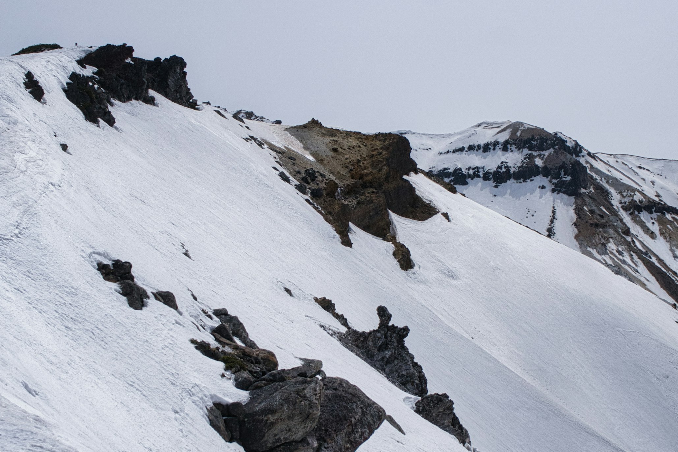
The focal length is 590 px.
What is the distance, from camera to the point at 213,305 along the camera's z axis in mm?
23295

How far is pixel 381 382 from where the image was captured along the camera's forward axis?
29.1m

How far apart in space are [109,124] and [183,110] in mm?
18231

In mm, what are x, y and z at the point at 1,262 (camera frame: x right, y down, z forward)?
(-8433, 944, 15121)

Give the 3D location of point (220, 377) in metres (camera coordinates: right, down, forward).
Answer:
(-3.15, 4.09, 15.83)

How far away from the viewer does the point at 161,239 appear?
91.0 ft

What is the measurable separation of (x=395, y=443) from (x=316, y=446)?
694 cm

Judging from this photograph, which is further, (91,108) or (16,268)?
(91,108)

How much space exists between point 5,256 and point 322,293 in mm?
26535

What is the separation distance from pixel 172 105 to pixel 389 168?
26.0 metres

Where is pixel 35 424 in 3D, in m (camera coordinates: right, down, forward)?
(-4.05, 2.67, 7.93)

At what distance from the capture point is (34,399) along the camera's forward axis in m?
9.62

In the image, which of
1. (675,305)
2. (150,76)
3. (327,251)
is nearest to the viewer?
(327,251)

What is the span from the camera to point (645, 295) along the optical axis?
229 ft

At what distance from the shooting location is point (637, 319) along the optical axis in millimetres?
59373

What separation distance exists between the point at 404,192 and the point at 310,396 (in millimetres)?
57938

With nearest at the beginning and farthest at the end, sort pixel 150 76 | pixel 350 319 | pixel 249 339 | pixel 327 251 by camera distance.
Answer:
pixel 249 339
pixel 350 319
pixel 327 251
pixel 150 76

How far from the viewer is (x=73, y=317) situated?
14.7 meters

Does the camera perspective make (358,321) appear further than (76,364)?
Yes

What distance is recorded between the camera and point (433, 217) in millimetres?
70017

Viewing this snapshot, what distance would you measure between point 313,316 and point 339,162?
43.3 metres

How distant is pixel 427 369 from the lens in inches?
1673

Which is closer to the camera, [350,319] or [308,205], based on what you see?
[350,319]
